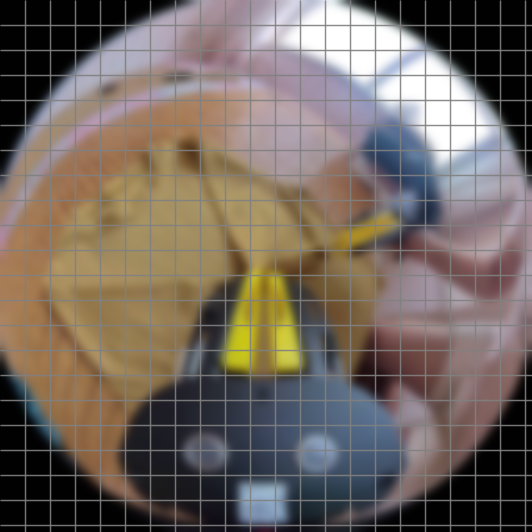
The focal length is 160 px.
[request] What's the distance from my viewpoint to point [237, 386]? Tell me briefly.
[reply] Depth: 4.6 centimeters.
